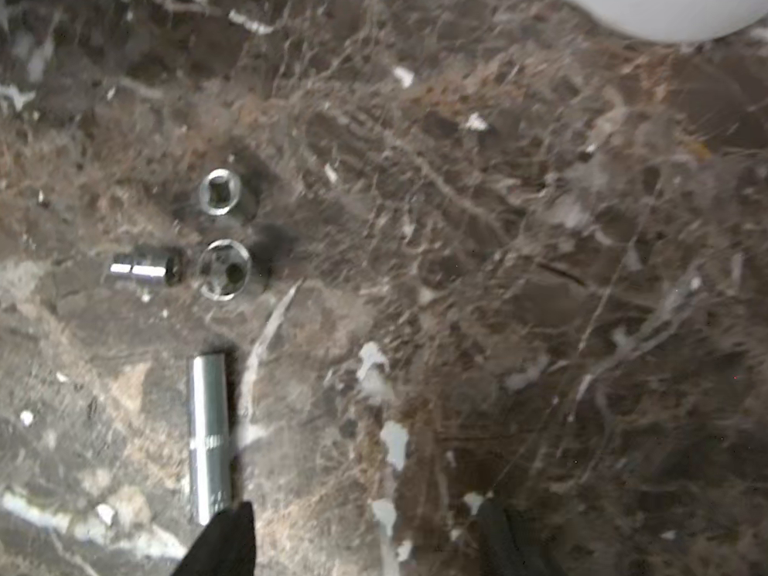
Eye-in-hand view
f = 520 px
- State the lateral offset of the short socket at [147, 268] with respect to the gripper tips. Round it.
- 7 cm to the left
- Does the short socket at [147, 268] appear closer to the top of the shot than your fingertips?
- yep
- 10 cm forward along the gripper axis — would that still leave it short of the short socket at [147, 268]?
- nope
